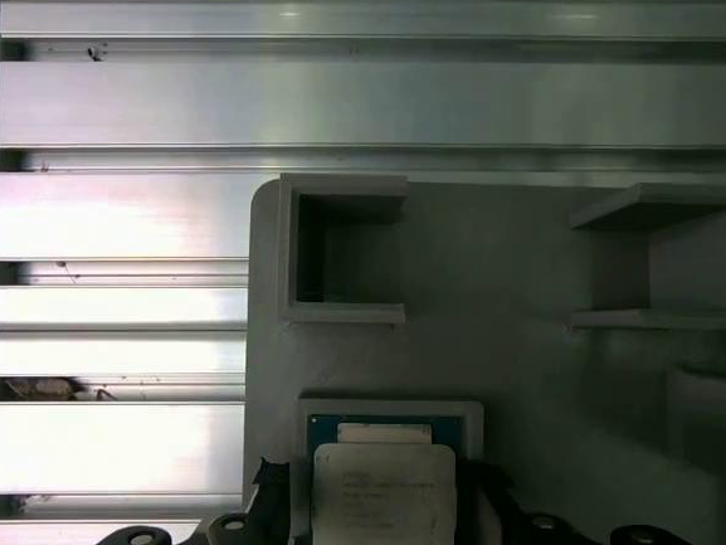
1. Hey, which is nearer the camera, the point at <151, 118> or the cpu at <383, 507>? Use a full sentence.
The point at <151, 118> and the cpu at <383, 507> differ in depth, and the closer of them is the cpu at <383, 507>.
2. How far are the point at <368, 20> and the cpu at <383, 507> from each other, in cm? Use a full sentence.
The point at <368, 20> and the cpu at <383, 507> are 16 cm apart.
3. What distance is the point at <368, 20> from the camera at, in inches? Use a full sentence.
The camera is separated from the point at <368, 20> by 7 in.
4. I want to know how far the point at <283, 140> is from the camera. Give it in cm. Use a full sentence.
The distance between the lens and the point at <283, 140> is 18 cm.
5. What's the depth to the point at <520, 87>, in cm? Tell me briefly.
The depth of the point at <520, 87> is 18 cm.
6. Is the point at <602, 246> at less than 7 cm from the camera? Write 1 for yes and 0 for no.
0
